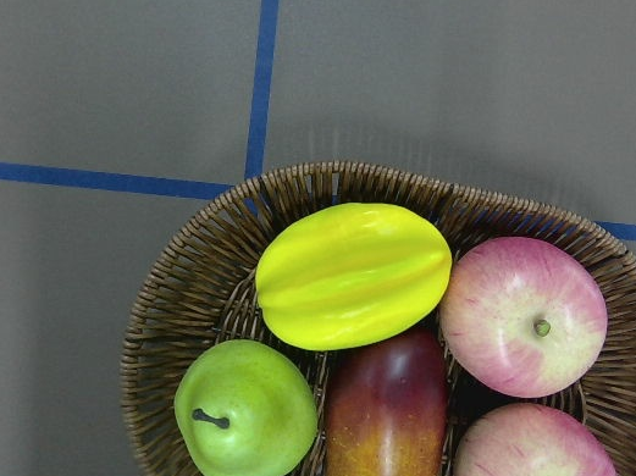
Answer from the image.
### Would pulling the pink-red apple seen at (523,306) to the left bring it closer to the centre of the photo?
yes

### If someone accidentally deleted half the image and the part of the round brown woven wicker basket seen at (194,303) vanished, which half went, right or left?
left

